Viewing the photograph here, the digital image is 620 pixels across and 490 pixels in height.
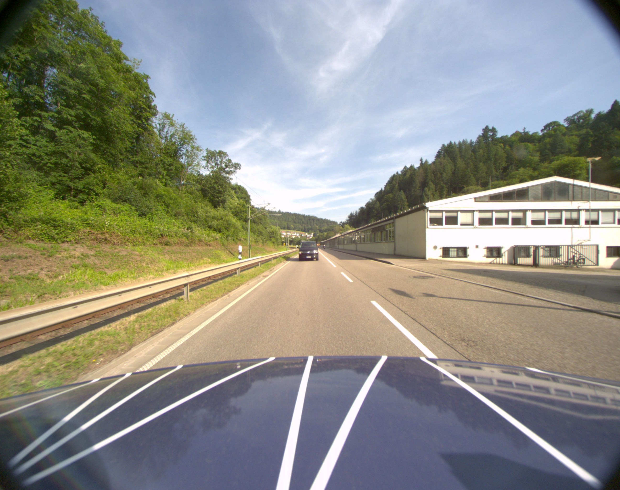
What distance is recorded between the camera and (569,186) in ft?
55.5

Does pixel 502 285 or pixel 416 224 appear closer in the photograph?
pixel 502 285

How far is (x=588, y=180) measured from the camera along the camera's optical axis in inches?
646

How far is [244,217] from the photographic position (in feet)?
230

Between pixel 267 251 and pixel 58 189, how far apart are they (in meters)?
35.0

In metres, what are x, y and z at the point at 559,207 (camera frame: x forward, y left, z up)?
(16.86, -19.25, 3.12)

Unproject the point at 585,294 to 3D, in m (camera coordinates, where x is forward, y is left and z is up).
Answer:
(6.15, -7.76, -1.32)

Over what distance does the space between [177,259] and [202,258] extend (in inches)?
142

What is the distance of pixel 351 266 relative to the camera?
50.2 feet

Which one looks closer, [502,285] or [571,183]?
[502,285]

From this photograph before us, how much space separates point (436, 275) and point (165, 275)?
642 inches

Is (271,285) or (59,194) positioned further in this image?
(59,194)

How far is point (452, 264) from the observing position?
1450 cm

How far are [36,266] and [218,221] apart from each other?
97.3 feet

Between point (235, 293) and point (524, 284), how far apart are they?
9887mm

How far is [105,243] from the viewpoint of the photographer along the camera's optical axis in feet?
51.6

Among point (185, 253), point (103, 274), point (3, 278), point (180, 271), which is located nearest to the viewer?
point (3, 278)

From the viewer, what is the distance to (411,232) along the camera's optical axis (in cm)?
1952

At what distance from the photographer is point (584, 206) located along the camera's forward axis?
1689 cm

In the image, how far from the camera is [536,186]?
16806mm

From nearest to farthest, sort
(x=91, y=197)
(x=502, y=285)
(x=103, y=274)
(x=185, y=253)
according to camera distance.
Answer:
(x=502, y=285)
(x=103, y=274)
(x=185, y=253)
(x=91, y=197)

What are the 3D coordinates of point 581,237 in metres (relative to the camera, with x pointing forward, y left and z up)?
(16.90, -21.01, 0.76)

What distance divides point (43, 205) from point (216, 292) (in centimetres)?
2112
